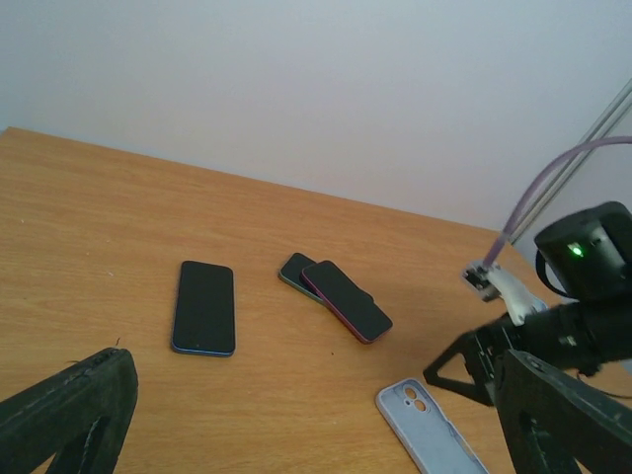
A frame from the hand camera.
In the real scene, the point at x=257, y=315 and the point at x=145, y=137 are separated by 40 cm, point to point.
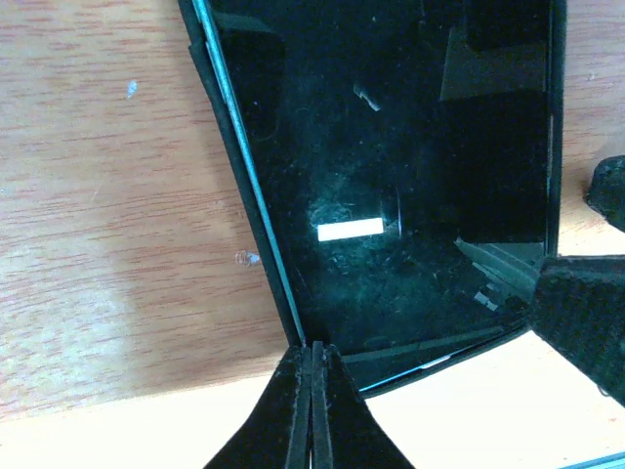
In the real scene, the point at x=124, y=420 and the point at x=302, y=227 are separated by 7 cm, point to point.
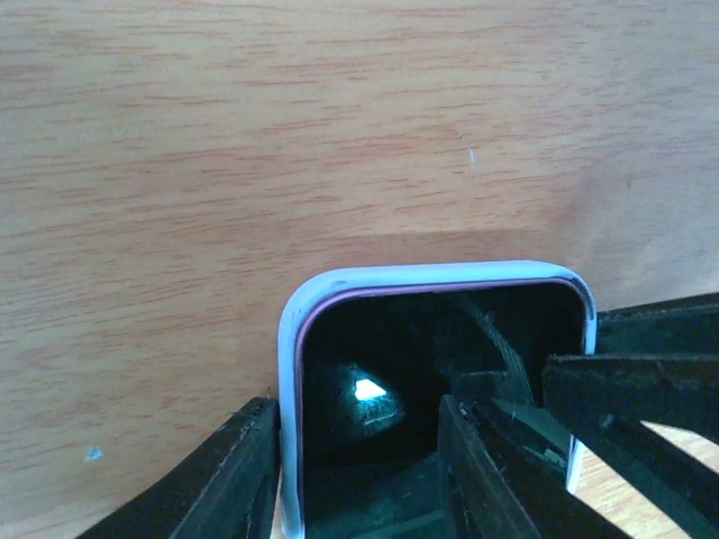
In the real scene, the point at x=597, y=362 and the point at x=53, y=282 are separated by 11 cm, point to point.
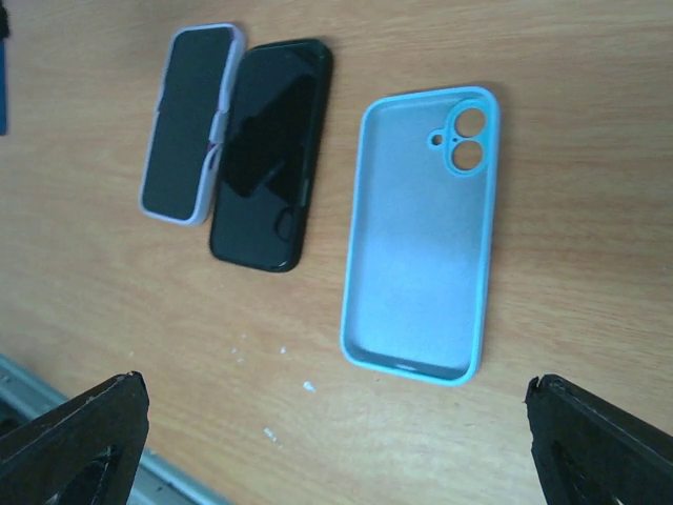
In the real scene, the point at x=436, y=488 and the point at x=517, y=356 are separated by 8 cm, point to point.
